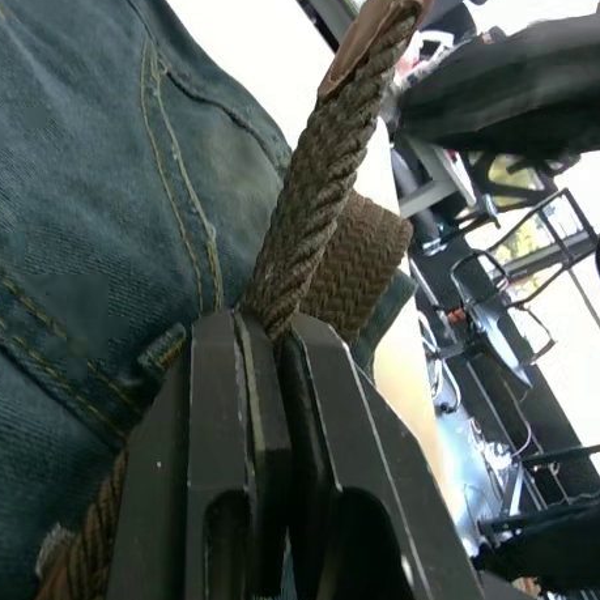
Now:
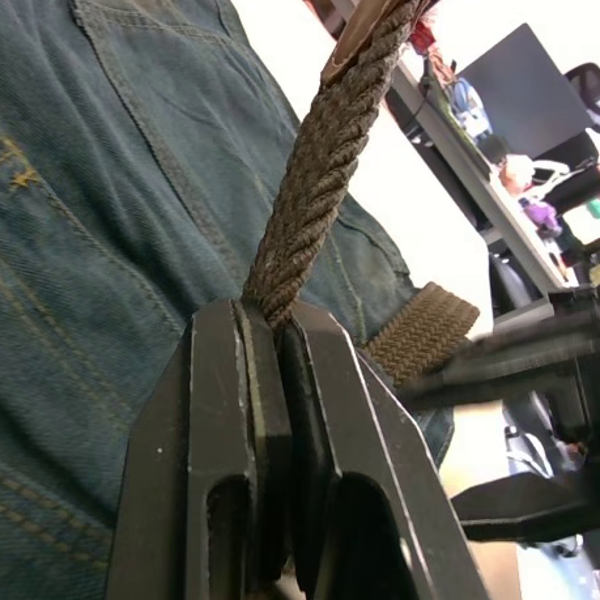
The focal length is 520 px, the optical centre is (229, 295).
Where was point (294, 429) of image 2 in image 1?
on the gripper
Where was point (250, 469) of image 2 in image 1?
on the gripper
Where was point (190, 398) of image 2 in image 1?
on the gripper
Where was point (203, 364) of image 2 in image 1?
on the gripper
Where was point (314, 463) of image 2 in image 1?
on the gripper
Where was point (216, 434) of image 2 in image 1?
on the gripper
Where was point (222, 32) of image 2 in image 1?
out of view
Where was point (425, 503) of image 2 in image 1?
on the gripper
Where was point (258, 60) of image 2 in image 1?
out of view
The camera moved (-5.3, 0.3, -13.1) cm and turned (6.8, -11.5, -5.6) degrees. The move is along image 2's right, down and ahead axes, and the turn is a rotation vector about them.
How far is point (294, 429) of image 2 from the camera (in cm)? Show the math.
In image 1: it moves with the camera, so can't triangulate
Depth by eye ≈ 6.4 cm
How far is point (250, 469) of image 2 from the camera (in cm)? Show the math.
In image 1: it moves with the camera, so can't triangulate
Depth by eye ≈ 5.6 cm
